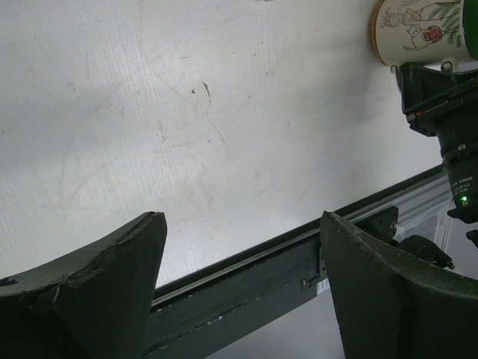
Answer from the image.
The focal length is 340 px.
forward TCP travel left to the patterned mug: 304 millimetres
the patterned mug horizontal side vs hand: right
